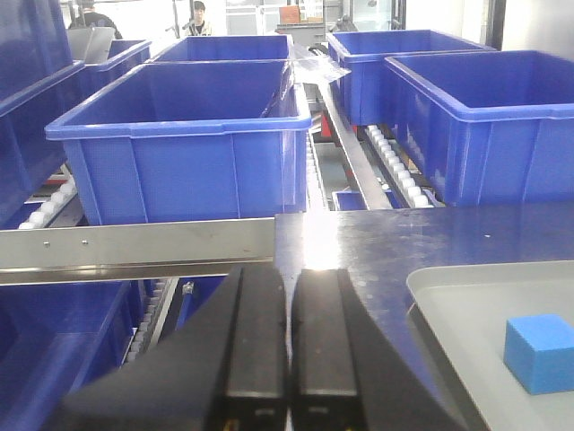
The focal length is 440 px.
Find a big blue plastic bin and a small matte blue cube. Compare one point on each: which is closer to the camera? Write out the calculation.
Big blue plastic bin: pixel (485, 118), depth ~ 58.3 cm
Small matte blue cube: pixel (539, 345), depth ~ 28.3 cm
Depths: 28.3 < 58.3
Closer to the camera: small matte blue cube
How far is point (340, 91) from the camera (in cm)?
117.8
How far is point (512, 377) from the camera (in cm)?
30.8
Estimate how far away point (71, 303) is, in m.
1.193
